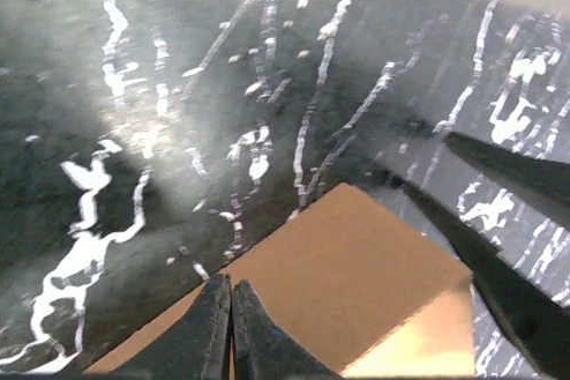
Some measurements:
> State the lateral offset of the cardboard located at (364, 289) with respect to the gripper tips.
right by 4.3 cm
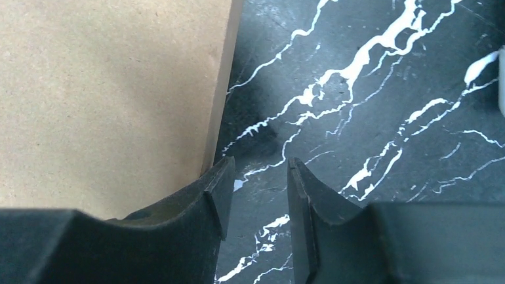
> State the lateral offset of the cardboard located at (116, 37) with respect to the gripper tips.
left by 7.2 cm
